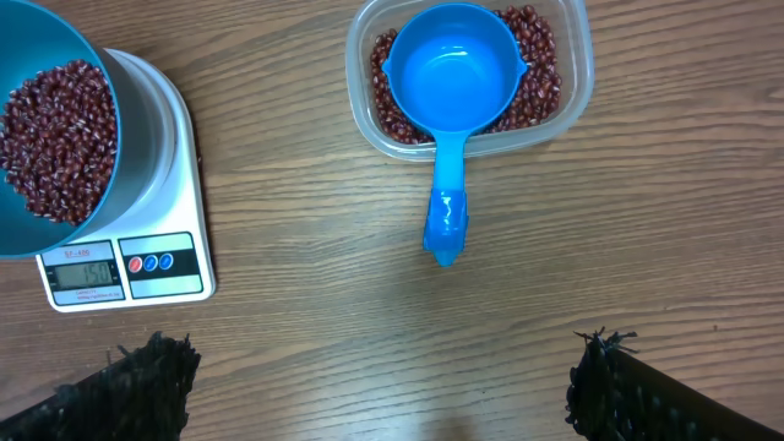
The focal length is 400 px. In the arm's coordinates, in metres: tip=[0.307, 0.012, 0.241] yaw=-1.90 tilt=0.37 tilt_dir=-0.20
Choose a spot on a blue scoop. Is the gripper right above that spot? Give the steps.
Blue scoop: pixel (456, 67)
Going straight down, the gripper lands at: (404, 242)
Gap right in the picture ~ 0.038 m
Gap up in the picture ~ 0.137 m
Picture right, in the arm's axes = (cos(yaw), sin(yaw)) = (cos(-1.90), sin(-1.90)) = (-0.323, -0.946)
Picture up, in the arm's axes = (-sin(yaw), cos(yaw)) = (0.946, -0.323)
Move = gap right * picture right + gap up * picture up = 0.038 * (-0.323, -0.946) + 0.137 * (0.946, -0.323) = (0.117, -0.080) m
New position = tip + move = (0.307, 0.012) + (0.117, -0.080) = (0.424, -0.068) m
Length of the move = sqrt(0.117**2 + (-0.080)**2) = 0.142 m
Lined up (within 0.02 m)? 0.142 >= 0.02, so no
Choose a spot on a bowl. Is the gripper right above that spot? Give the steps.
Bowl: pixel (572, 69)
Going straight down, the gripper lands at: (404, 242)
Gap right in the picture ~ 0.113 m
Gap up in the picture ~ 0.126 m
Picture right, in the arm's axes = (cos(yaw), sin(yaw)) = (cos(-1.90), sin(-1.90)) = (-0.323, -0.946)
Picture up, in the arm's axes = (-sin(yaw), cos(yaw)) = (0.946, -0.323)
Move = gap right * picture right + gap up * picture up = 0.113 * (-0.323, -0.946) + 0.126 * (0.946, -0.323) = (0.083, -0.148) m
New position = tip + move = (0.307, 0.012) + (0.083, -0.148) = (0.390, -0.136) m
Length of the move = sqrt(0.083**2 + (-0.148)**2) = 0.170 m
Lined up (within 0.02 m)? 0.170 >= 0.02, so no
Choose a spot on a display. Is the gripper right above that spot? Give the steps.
Display: pixel (88, 275)
Going straight down, the gripper lands at: (404, 242)
Gap right in the picture ~ -0.278 m
Gap up in the picture ~ -0.031 m
Picture right, in the arm's axes = (cos(yaw), sin(yaw)) = (cos(-1.90), sin(-1.90)) = (-0.323, -0.946)
Picture up, in the arm's axes = (-sin(yaw), cos(yaw)) = (0.946, -0.323)
Move = gap right * picture right + gap up * picture up = -0.278 * (-0.323, -0.946) + (-0.031) * (0.946, -0.323) = (0.060, 0.273) m
New position = tip + move = (0.307, 0.012) + (0.060, 0.273) = (0.367, 0.285) m
Length of the move = sqrt(0.060**2 + 0.273**2) = 0.280 m
Lined up (within 0.02 m)? 0.280 >= 0.02, so no
